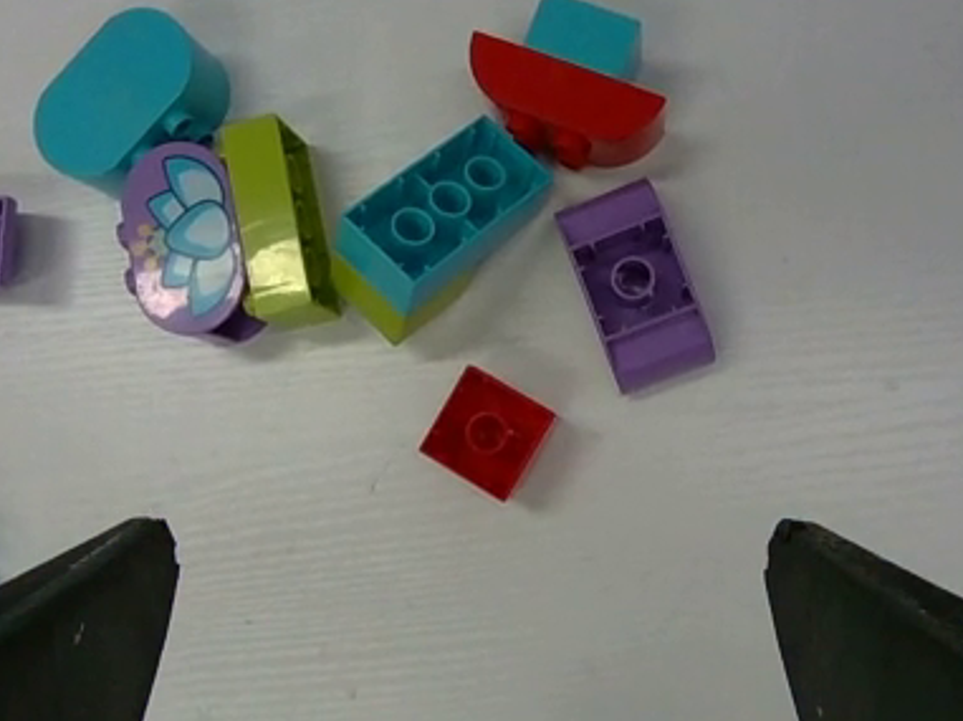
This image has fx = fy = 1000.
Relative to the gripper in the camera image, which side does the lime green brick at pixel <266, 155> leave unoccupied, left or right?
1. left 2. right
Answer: 2
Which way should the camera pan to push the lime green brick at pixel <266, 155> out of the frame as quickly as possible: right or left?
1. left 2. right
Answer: 2
